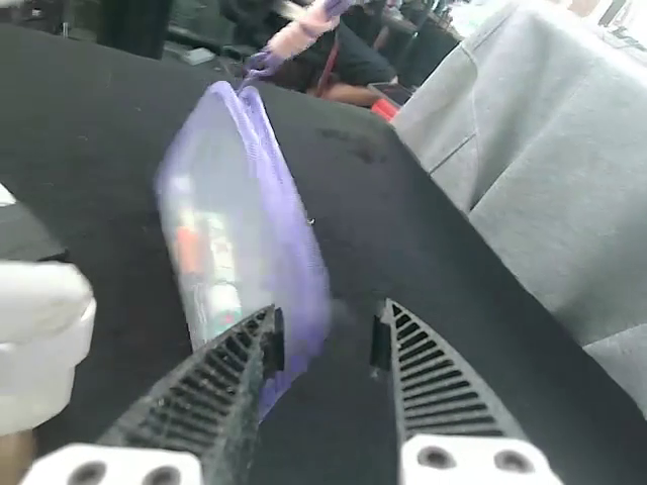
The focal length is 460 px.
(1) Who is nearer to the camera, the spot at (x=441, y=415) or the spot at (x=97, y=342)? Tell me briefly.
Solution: Closer: the spot at (x=441, y=415)
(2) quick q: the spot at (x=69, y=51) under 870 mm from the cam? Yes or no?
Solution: Yes.
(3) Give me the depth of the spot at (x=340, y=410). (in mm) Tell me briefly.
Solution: 302 mm from the camera.
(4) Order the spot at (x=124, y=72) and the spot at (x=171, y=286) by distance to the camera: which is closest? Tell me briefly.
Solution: The spot at (x=171, y=286).
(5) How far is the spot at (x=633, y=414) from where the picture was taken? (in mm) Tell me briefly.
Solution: Looks like 431 mm.
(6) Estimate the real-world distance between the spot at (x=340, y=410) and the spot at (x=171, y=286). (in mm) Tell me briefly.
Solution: About 141 mm.
